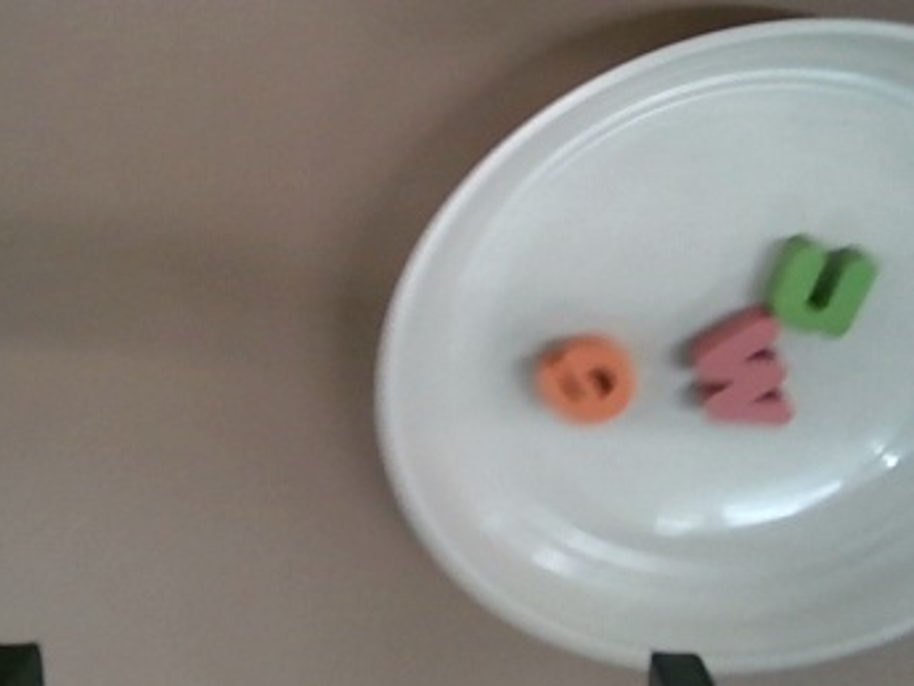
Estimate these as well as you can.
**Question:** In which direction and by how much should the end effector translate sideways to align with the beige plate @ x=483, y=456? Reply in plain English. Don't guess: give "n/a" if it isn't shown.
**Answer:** 2.9 centimetres to the right or so.

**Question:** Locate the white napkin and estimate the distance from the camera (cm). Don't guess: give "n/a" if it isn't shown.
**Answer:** n/a

